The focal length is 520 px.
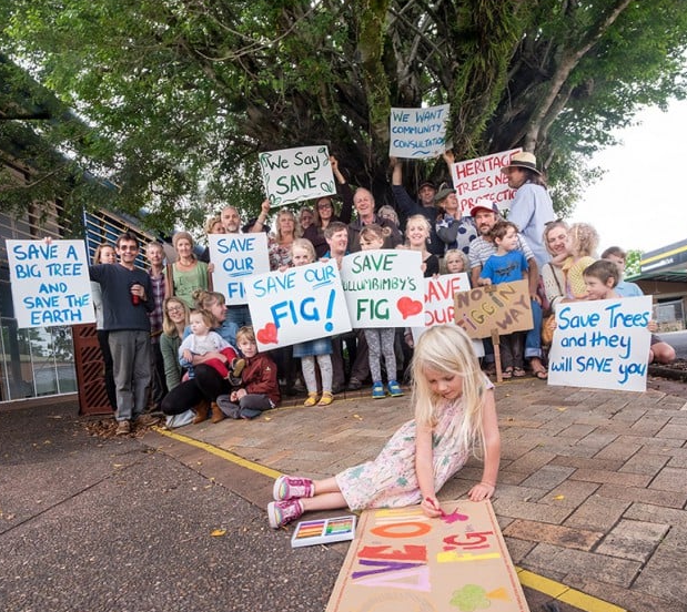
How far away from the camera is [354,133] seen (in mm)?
6234

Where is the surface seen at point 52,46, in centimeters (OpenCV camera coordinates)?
(-137, -123, 245)

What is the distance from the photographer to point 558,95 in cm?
182

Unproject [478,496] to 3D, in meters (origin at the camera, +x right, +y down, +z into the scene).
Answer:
(0.65, 0.91, 2.49)

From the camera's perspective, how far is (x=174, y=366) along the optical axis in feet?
19.8

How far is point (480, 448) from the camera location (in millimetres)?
3265

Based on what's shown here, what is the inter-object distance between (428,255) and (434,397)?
12.6ft

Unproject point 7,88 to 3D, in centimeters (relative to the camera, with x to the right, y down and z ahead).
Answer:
(-500, -325, 772)

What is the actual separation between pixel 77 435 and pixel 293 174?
4093 mm

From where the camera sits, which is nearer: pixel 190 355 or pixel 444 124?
pixel 444 124

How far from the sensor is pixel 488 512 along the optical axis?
7.59 feet

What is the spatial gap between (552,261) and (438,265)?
141cm

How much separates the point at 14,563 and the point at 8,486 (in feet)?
5.38

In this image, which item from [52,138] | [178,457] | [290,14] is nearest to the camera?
[290,14]

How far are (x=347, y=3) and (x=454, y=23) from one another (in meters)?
0.28

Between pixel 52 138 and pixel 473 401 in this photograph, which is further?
pixel 52 138

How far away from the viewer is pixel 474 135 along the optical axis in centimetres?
239

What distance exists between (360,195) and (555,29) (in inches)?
202

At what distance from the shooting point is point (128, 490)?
3377 millimetres

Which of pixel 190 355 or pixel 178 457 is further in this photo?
pixel 190 355

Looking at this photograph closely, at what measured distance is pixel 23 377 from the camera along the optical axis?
420 inches

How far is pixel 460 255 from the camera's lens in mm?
6183

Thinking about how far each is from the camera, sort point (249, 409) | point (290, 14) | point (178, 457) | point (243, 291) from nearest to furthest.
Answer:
1. point (290, 14)
2. point (178, 457)
3. point (249, 409)
4. point (243, 291)
